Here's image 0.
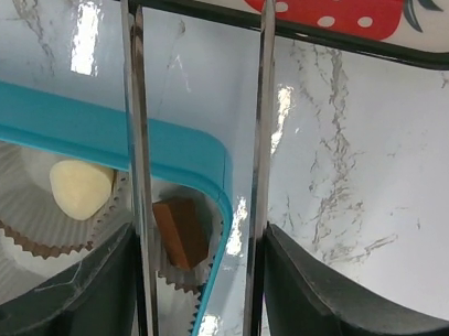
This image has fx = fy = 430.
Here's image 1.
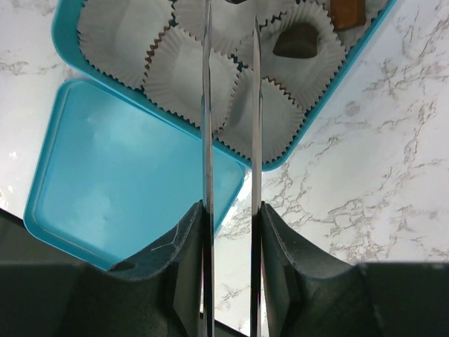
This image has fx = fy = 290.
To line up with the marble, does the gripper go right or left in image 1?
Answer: Right.
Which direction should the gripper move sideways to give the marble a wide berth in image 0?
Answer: Left.
